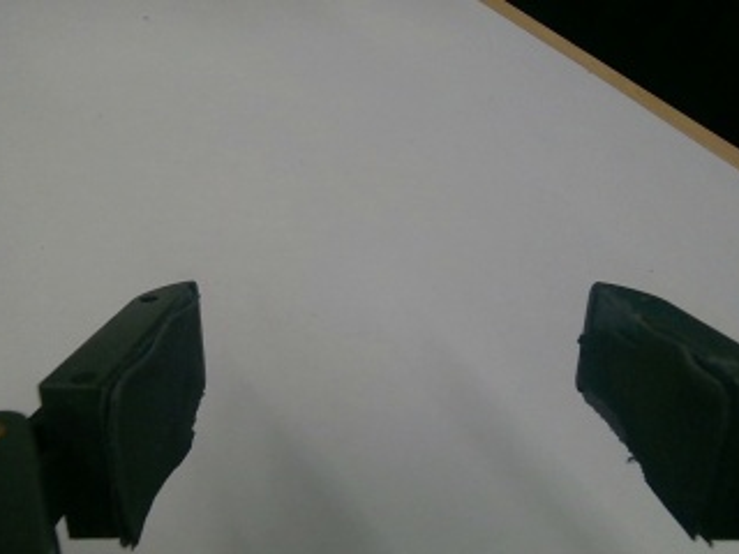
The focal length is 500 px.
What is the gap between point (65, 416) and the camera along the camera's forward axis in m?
0.060

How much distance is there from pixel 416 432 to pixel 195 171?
0.135 m

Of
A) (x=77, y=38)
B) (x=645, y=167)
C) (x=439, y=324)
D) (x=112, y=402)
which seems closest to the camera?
(x=112, y=402)

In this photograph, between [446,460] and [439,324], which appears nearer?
[446,460]

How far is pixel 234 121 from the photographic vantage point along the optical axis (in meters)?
0.234

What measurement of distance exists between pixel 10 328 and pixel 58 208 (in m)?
0.051

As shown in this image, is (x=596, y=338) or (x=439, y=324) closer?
(x=596, y=338)

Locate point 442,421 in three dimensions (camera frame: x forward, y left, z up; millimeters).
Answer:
(162, -23, -46)

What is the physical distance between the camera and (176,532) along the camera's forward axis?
121 millimetres

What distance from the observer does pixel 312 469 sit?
0.460 feet

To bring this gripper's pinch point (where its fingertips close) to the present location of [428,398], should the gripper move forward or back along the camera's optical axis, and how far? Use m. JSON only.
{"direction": "forward", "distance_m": 0.053}

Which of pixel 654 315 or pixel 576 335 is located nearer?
pixel 654 315

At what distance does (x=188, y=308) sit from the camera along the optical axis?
8.8cm

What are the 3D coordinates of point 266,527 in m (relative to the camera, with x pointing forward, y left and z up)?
(0.128, 0.027, -0.065)

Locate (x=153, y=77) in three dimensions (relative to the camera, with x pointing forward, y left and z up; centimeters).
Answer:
(24.1, 10.6, 9.8)

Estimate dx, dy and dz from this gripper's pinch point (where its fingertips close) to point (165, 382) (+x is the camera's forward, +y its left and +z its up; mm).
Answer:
(-37, 35, -10)

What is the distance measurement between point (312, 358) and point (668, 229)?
0.708 ft

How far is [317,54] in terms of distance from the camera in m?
0.300

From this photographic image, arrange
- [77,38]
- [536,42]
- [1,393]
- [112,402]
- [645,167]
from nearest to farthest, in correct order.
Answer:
[112,402]
[1,393]
[77,38]
[645,167]
[536,42]

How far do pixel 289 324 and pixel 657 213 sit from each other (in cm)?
22.2

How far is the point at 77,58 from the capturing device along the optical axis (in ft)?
0.770

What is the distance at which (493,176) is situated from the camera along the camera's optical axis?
263 mm

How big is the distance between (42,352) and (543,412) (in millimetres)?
160

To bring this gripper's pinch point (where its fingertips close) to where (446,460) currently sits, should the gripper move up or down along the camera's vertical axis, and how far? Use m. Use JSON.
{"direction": "down", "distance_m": 0.049}

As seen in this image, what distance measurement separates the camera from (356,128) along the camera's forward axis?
258 mm

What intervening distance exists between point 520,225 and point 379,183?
0.070 m

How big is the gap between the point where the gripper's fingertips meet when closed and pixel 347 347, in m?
0.061
